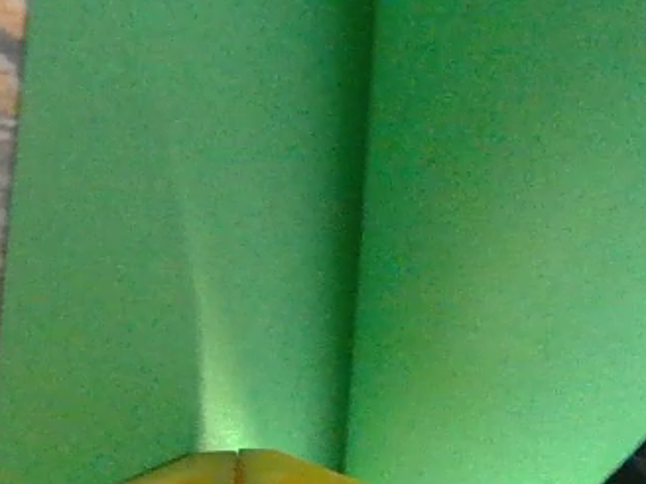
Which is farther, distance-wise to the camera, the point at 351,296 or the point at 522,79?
the point at 351,296

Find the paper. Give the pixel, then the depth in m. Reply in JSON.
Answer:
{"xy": [373, 122], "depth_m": 0.089}

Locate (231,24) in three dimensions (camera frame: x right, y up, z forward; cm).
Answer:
(-0.8, 1.9, 6.5)

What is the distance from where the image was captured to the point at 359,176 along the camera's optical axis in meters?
0.092

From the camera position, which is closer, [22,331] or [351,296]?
[22,331]

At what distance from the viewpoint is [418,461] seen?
0.110 meters

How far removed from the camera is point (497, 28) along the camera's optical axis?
0.079 m

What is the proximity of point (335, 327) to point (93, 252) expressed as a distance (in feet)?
0.149

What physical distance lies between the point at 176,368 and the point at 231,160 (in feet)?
0.073

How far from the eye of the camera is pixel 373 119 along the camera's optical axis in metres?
0.089

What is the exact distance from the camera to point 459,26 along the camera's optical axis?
0.263 feet

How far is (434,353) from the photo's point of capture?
101 mm

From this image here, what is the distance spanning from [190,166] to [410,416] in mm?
54

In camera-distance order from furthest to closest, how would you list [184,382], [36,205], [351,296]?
[351,296] > [184,382] > [36,205]

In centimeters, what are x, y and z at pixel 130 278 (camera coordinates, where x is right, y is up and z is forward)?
(-1.7, -0.3, 6.7)

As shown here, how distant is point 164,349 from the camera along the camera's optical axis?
7.5 centimetres

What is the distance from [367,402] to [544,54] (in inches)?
2.05

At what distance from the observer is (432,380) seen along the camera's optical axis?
103 millimetres
